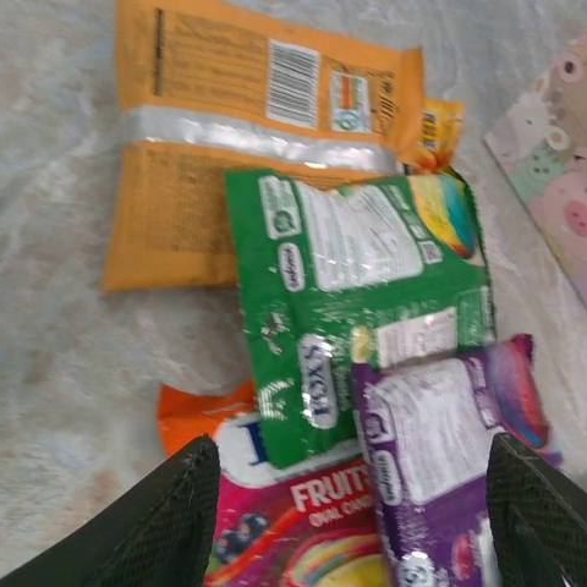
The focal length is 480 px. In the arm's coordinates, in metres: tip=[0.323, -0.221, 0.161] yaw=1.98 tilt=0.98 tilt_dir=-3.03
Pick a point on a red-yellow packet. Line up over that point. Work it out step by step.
Red-yellow packet: at (301, 527)
Spot straight below the gripper: (233, 492)
Gap right in the picture ~ 0.030 m
Gap up in the picture ~ -0.013 m
Picture right, in the arm's axes = (cos(yaw), sin(yaw)) = (cos(1.98), sin(1.98)) = (-0.398, 0.917)
Picture up, in the arm's axes = (-sin(yaw), cos(yaw)) = (-0.917, -0.398)
Move = gap right * picture right + gap up * picture up = 0.030 * (-0.398, 0.917) + (-0.013) * (-0.917, -0.398) = (0.000, 0.033) m
Goal = tip + move = (0.323, -0.221) + (0.000, 0.033) = (0.323, -0.188) m
Distance to move = sqrt(0.000**2 + 0.033**2) = 0.033 m
Lined up before the move (within 0.02 m)? 0.033 >= 0.02, so no
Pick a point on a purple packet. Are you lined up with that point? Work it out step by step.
Purple packet: at (434, 428)
Spot straight below the gripper: (233, 492)
Gap right in the picture ~ 0.084 m
Gap up in the picture ~ 0.028 m
Picture right, in the arm's axes = (cos(yaw), sin(yaw)) = (cos(1.98), sin(1.98)) = (-0.398, 0.917)
Picture up, in the arm's axes = (-sin(yaw), cos(yaw)) = (-0.917, -0.398)
Move = gap right * picture right + gap up * picture up = 0.084 * (-0.398, 0.917) + 0.028 * (-0.917, -0.398) = (-0.059, 0.066) m
Goal = tip + move = (0.323, -0.221) + (-0.059, 0.066) = (0.264, -0.155) m
Distance to move = sqrt((-0.059)**2 + 0.066**2) = 0.089 m
Lined up (within 0.02 m)? 0.089 >= 0.02, so no
